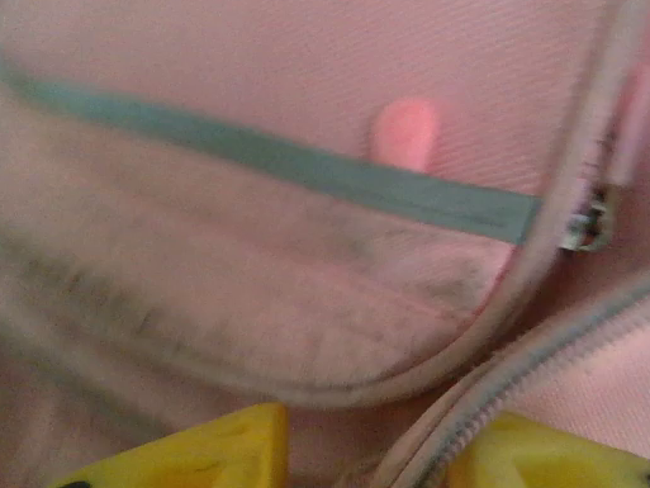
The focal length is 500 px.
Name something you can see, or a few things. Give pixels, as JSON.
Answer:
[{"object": "backpack", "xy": [328, 55]}]

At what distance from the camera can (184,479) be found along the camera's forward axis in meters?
0.074

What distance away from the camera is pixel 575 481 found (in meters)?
0.068

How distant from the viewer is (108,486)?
0.218 ft

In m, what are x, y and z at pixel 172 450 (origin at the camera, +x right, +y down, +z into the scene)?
(-0.023, 0.031, 0.075)

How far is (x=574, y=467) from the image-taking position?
6.8cm

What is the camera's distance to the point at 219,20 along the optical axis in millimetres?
139

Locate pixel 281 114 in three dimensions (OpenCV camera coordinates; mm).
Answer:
(-11, -33, 129)

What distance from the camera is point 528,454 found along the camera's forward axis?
69mm

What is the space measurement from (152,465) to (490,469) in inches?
1.89

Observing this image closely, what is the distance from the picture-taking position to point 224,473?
6.9 centimetres

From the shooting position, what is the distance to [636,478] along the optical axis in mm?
60
